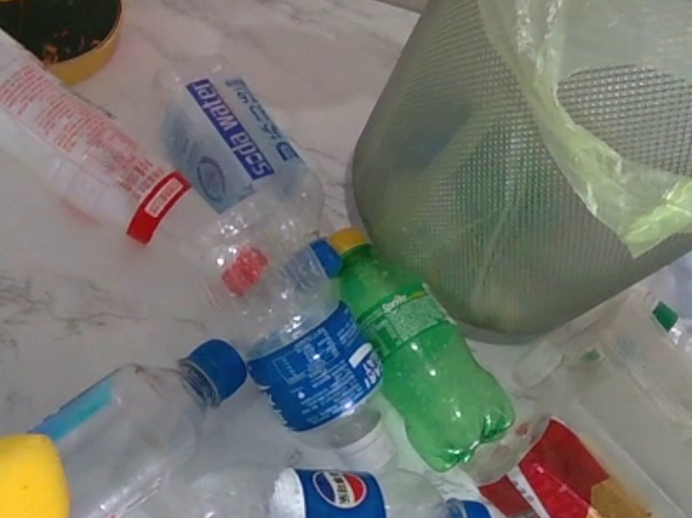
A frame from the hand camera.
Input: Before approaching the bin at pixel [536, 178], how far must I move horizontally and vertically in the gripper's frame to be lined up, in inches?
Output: 2.6 inches right and 2.3 inches down.
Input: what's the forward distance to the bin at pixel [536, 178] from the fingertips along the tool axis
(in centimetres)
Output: 25.2 centimetres.
